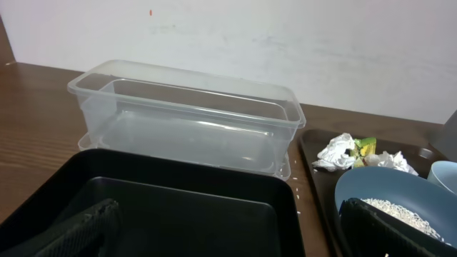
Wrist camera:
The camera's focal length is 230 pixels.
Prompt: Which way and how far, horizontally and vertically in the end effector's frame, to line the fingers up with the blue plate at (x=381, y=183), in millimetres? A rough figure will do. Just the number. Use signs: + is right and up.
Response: [219, -144]

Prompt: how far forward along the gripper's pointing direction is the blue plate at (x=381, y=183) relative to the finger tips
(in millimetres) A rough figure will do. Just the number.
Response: 194

